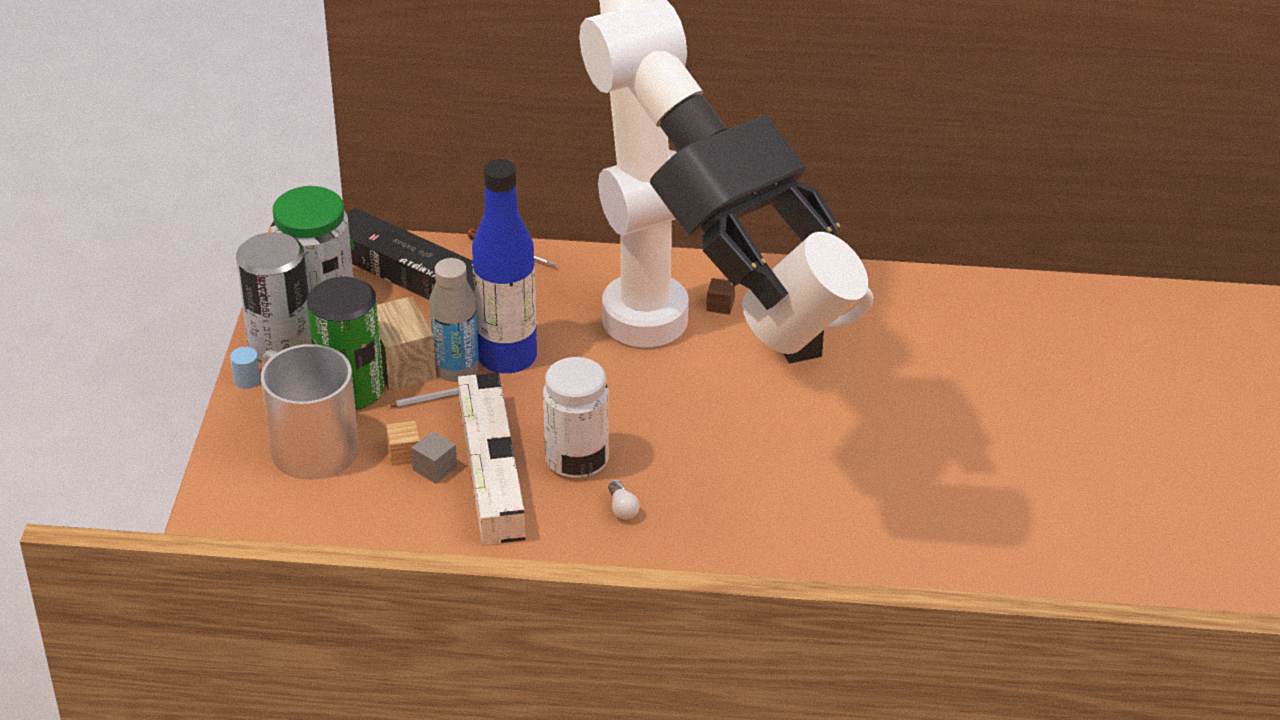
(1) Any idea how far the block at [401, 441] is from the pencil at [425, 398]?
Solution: about 9cm
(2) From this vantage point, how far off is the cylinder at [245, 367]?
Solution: about 238cm
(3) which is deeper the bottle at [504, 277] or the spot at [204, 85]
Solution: the spot at [204, 85]
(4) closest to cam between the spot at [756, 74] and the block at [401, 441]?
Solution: the block at [401, 441]
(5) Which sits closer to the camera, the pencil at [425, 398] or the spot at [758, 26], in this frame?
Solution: the pencil at [425, 398]
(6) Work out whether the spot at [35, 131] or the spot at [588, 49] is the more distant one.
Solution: the spot at [35, 131]
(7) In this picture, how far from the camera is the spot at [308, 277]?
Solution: about 242cm
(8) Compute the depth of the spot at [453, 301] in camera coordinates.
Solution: about 234cm
